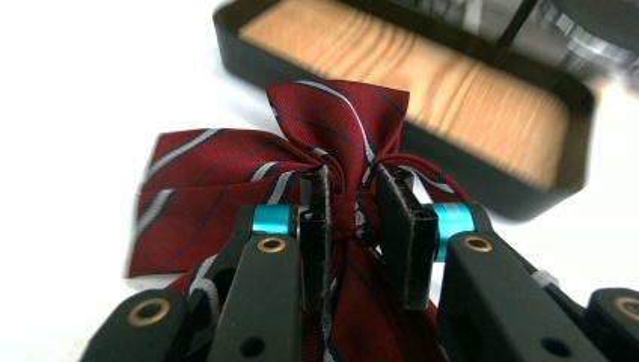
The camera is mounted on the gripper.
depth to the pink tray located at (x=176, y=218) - Pink tray not visible
Euclidean distance the spot at (x=392, y=263) to the spot at (x=45, y=29) - 24.5 centimeters
